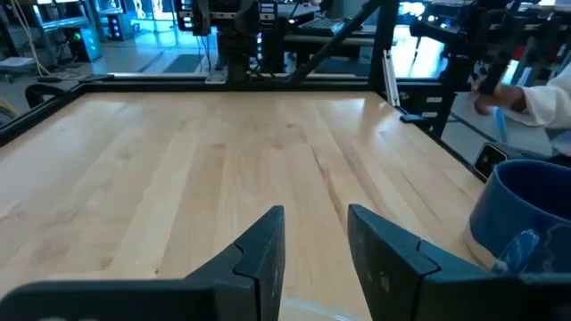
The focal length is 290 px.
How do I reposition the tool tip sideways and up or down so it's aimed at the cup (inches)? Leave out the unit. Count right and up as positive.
[7, -3]
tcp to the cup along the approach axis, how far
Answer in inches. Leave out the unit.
4
